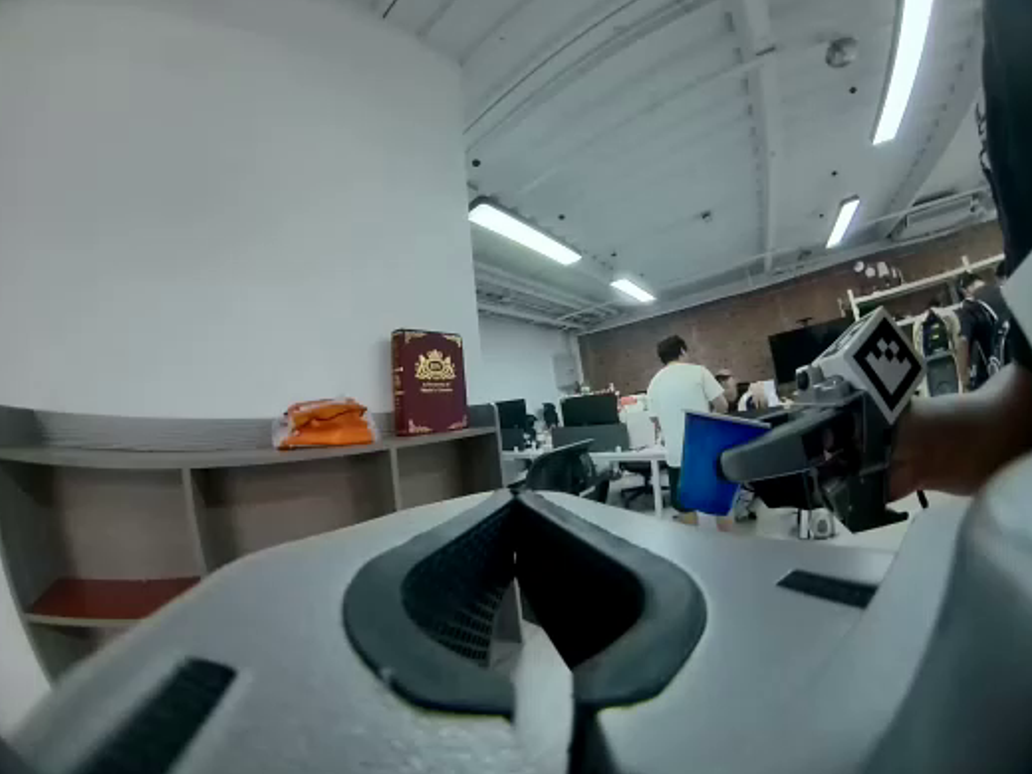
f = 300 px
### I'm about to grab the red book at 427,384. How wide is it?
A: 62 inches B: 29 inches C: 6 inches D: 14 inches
C

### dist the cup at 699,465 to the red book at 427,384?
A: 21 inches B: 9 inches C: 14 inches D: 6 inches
A

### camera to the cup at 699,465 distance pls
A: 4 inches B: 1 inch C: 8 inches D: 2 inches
C

